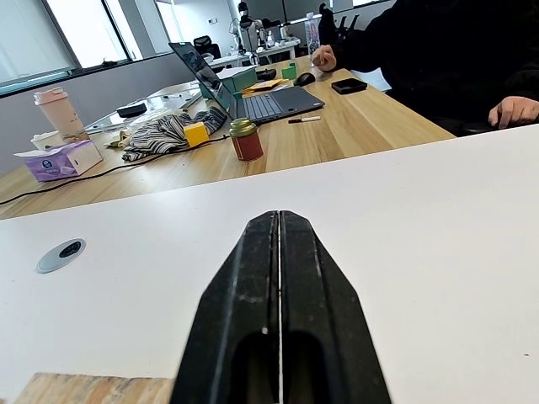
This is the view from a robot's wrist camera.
For my lab report, what is the width of the small tin at [244, 130]? Tell me briefly. -> It's about 48 millimetres across.
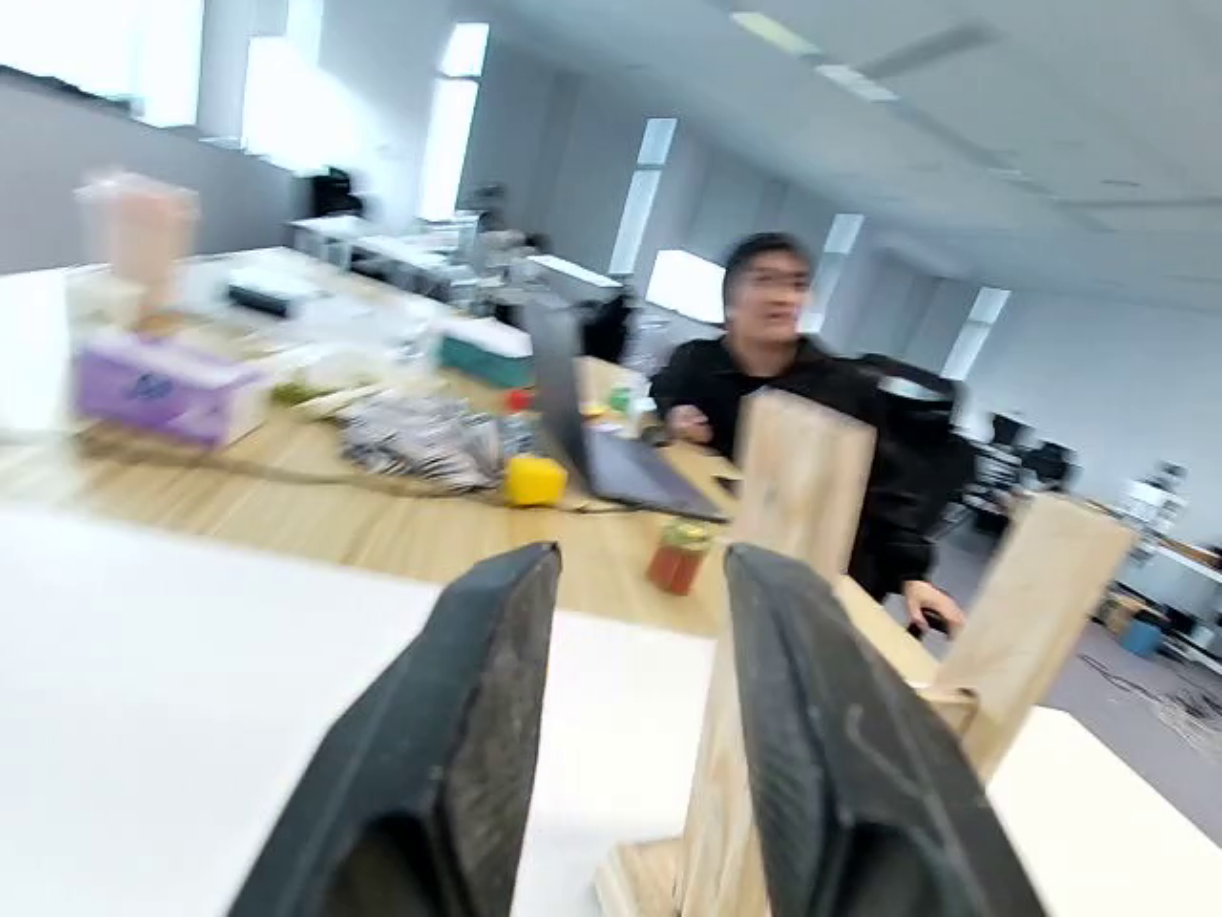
For my lab report, what is the width of the yellow block at [537, 478]? Tell me briefly. -> It's about 69 millimetres across.
